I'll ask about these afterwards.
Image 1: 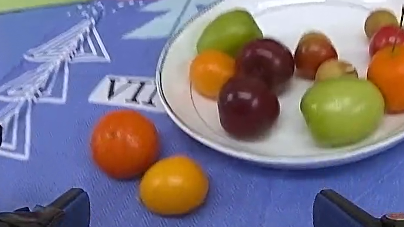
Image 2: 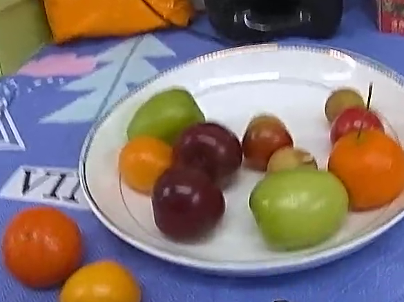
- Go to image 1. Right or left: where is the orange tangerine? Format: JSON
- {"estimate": "left"}
